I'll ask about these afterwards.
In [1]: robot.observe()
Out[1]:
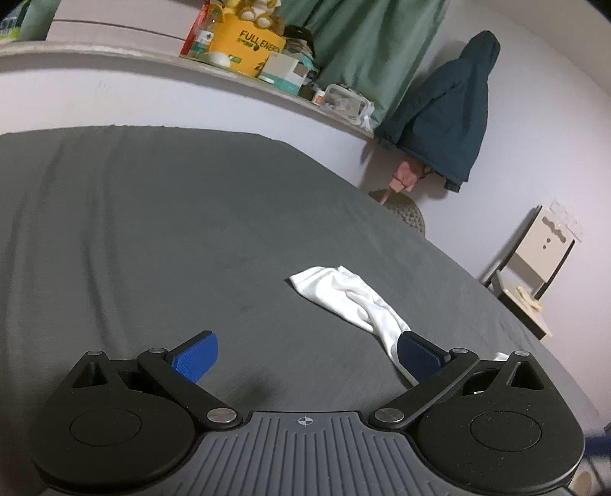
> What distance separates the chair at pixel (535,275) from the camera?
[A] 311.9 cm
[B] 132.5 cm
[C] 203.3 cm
B
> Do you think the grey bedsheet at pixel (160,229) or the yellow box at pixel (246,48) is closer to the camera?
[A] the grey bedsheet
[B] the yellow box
A
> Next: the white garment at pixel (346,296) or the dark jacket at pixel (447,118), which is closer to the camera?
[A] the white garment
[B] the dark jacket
A
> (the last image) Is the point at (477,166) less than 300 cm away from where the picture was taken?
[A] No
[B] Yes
B
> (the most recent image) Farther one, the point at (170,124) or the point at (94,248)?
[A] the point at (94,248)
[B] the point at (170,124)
B
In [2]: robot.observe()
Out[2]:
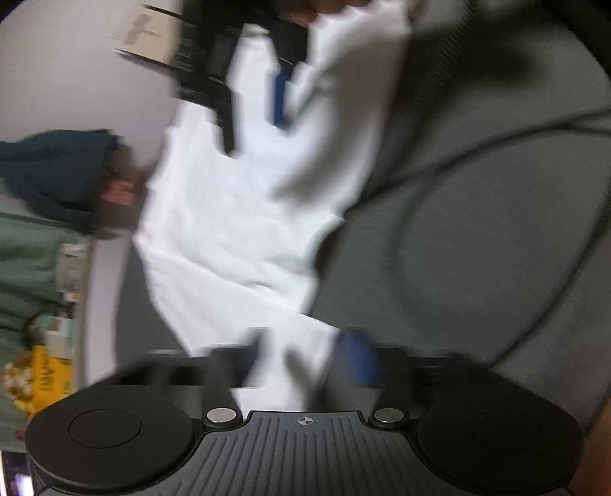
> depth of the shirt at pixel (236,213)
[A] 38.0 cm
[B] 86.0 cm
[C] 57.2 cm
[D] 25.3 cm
D
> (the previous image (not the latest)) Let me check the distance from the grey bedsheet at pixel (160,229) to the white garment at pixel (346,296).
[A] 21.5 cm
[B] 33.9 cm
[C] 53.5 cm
A
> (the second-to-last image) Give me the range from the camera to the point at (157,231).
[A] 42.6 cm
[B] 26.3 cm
B
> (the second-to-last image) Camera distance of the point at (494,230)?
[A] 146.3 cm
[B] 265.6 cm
A
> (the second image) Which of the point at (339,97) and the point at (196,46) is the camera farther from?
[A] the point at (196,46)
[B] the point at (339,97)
B
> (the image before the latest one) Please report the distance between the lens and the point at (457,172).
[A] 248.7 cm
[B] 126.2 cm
B
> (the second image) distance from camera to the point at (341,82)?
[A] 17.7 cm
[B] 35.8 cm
A
